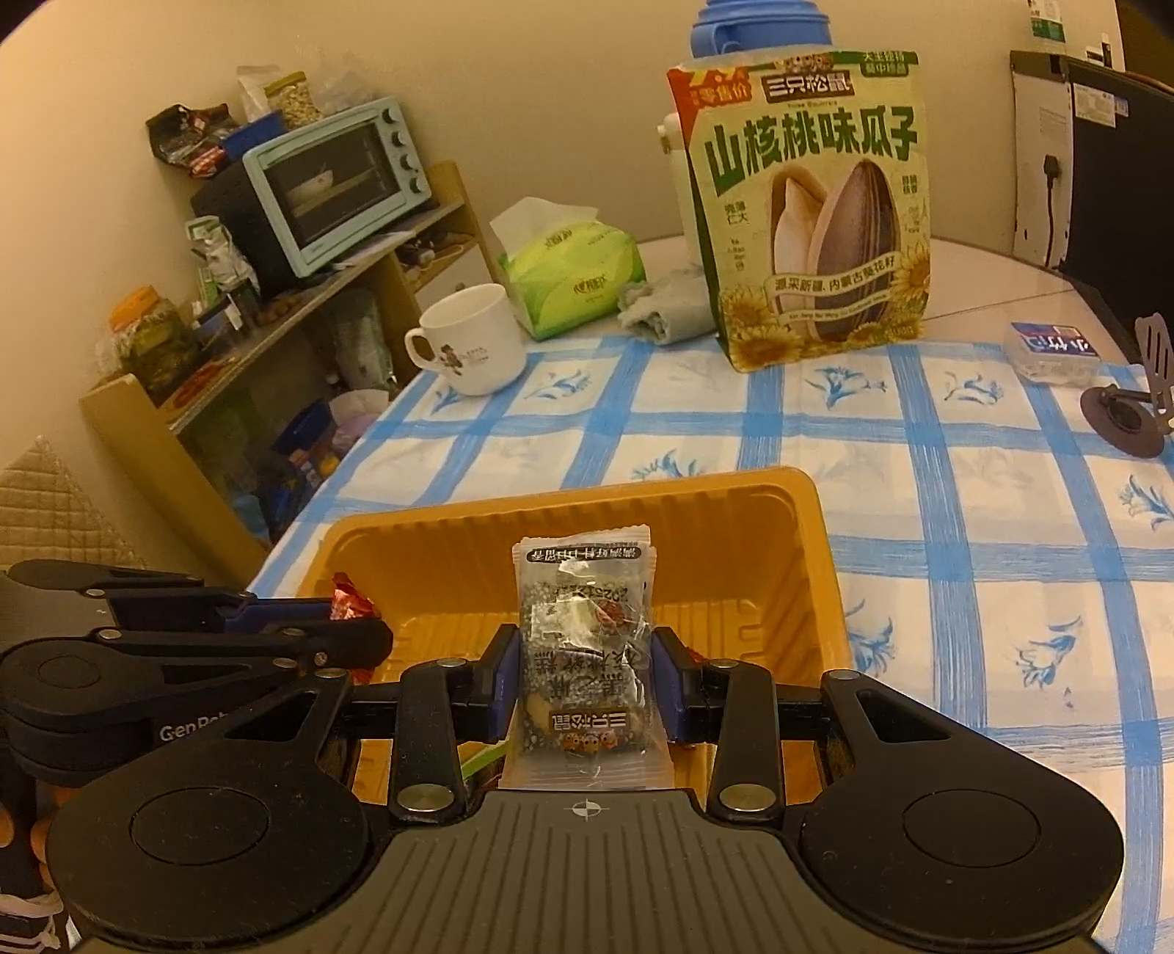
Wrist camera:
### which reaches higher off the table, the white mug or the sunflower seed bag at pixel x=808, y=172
It's the sunflower seed bag.

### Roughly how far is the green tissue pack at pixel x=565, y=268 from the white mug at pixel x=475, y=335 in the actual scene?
13.5 centimetres or so.

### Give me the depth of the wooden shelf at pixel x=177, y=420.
64.5 centimetres, roughly.

